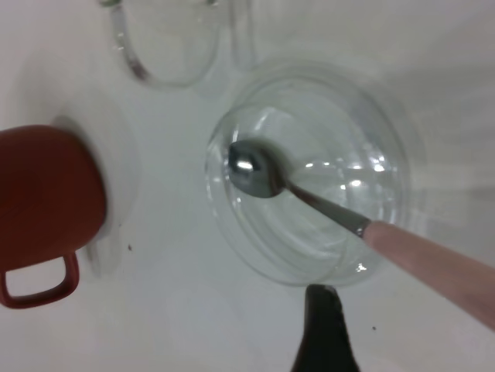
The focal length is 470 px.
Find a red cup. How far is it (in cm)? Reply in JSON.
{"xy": [42, 198], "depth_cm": 28.4}
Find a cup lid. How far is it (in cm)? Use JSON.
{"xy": [305, 174], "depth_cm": 19.4}
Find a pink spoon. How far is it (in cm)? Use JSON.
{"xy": [325, 203], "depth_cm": 18.5}
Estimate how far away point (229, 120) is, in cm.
21.6
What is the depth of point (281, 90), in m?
0.190
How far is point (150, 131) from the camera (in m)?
0.262
